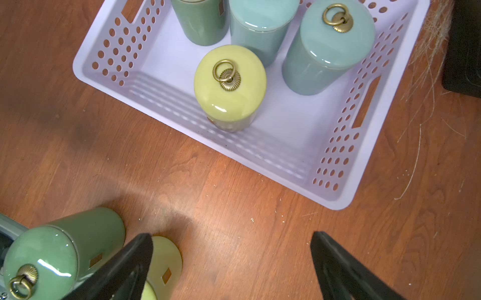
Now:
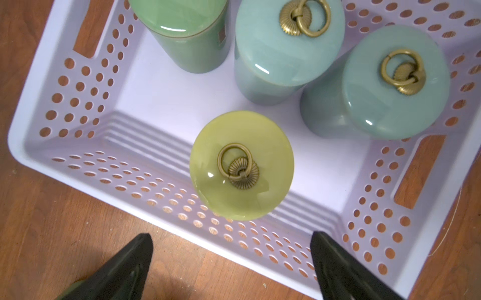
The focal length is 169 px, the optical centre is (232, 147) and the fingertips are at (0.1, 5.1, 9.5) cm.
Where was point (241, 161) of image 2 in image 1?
[229, 71]
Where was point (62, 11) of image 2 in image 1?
out of view
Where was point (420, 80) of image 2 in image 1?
[347, 20]
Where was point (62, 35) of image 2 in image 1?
[116, 0]
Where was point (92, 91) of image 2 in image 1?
[127, 48]
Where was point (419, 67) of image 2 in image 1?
[346, 12]
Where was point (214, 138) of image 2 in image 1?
[212, 58]
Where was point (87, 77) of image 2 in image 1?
[126, 36]
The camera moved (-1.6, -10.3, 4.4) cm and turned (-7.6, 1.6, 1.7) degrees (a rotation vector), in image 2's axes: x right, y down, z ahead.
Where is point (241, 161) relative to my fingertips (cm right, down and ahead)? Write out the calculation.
In image 1: (229, 71)
Lens distortion: small
With the camera's turn undone = (229, 71) rotated by (7.6, -1.6, -1.7) degrees = (221, 42)
Parallax in y = 42 − 161 = -119 px
Pixels from centre = 42 − 147 = -105 px
Depth = (focal length × move down − pixels from centre × move ahead) ÷ parallax = (169 × (-10.3) − (-105) × 4.4) ÷ (-119) = (-1740.7 − (-462)) ÷ (-119) = -1278.7 ÷ (-119) = 10.7 cm
Right of the camera = (x − centre x) × depth ÷ focal length = (241 − 232) × 10.7 ÷ 169 = 0.6 cm
Down from the camera = (y − centre y) × depth ÷ focal length = (161 − 147) × 10.7 ÷ 169 = 0.9 cm
From the fingertips = (right, down, depth) − fingertips = (0.6, 0.9, 10.7) − (0.1, 5.1, 9.5) = (0.5, -4.2, 1.2) cm
Between the fingers? no
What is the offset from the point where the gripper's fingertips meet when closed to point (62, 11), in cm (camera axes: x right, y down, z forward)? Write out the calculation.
In image 1: out of view, so can't triangulate
Estimated depth ≈ 12.8 cm
Right of the camera ≈ -13.0 cm
Down from the camera ≈ -9.7 cm
From the fingertips = (right, down, depth) − fingertips = (-13.0, -9.7, 12.8) − (0.1, 5.1, 9.5) = (-13.1, -14.8, 3.3) cm
Between the fingers? no
